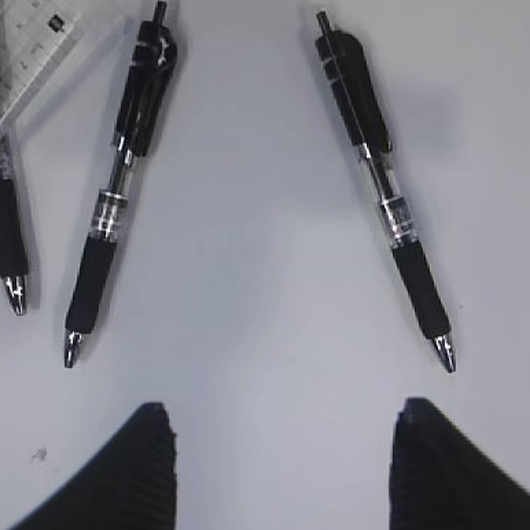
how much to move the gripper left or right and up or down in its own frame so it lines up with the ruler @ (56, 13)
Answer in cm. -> left by 7.8 and up by 5.9
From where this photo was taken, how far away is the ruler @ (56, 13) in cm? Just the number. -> 24.9
